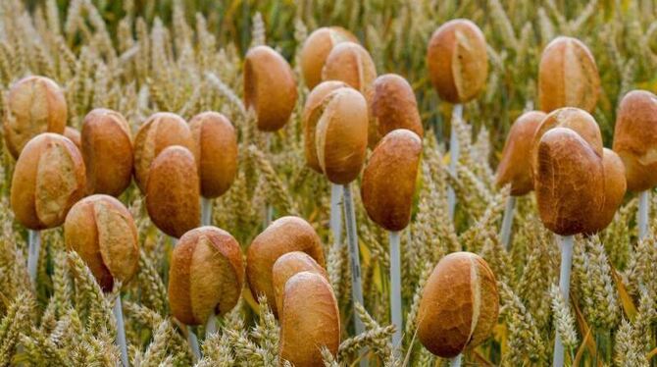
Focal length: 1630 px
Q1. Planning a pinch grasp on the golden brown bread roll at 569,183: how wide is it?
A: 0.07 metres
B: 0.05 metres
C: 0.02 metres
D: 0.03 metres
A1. A: 0.07 metres

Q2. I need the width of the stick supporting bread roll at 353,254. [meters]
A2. 0.01 metres

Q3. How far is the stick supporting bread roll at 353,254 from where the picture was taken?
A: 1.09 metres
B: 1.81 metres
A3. B: 1.81 metres

